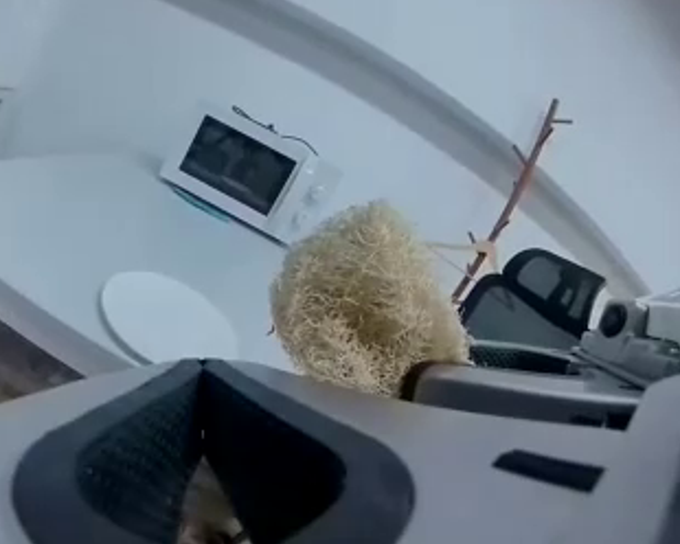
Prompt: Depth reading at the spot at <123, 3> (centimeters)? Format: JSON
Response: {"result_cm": 84.0}

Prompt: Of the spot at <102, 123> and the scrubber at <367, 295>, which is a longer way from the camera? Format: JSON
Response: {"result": "spot at <102, 123>"}

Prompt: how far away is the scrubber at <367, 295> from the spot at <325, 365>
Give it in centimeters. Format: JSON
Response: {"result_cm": 3.1}

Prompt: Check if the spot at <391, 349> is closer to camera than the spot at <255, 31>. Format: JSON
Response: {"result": true}

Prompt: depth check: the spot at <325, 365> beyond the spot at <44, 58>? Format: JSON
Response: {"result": false}

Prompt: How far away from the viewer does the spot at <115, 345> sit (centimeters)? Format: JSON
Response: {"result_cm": 23.8}

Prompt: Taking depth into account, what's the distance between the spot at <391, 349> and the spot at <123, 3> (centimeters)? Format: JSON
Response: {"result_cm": 153.3}

